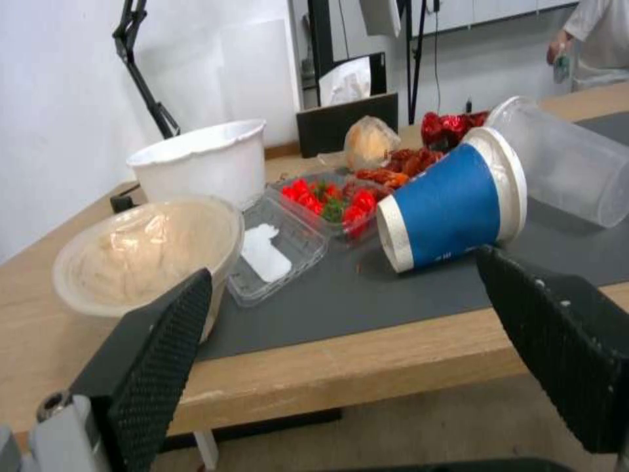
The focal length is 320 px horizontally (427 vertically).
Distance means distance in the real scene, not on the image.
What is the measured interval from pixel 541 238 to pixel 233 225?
11.16 inches

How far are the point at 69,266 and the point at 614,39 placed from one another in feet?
7.453

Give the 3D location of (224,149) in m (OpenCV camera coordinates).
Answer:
(-0.125, -0.097, 0.434)

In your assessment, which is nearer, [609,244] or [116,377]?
[116,377]

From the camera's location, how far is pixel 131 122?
77.2 cm

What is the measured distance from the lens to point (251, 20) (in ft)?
2.359

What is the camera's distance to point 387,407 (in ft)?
3.625

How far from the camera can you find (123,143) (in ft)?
2.579

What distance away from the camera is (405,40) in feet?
8.282

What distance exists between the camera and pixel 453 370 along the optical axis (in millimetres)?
216

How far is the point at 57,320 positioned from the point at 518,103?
53.4 cm

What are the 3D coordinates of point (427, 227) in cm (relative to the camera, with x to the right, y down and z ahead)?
(9.5, -1.1, 27.3)

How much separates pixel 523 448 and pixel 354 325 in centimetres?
97.0

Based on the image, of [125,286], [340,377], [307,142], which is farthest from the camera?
[307,142]

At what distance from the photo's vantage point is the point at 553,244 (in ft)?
0.951

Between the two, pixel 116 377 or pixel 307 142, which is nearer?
pixel 116 377

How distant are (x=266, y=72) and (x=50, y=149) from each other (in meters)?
0.563

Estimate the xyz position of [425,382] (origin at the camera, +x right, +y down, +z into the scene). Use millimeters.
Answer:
(74, 70, 219)

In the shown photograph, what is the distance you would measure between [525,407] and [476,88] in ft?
7.772

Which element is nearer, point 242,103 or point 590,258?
point 590,258

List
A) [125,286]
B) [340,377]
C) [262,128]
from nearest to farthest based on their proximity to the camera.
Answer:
1. [340,377]
2. [125,286]
3. [262,128]

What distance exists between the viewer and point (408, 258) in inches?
11.06

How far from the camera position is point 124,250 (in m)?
0.325
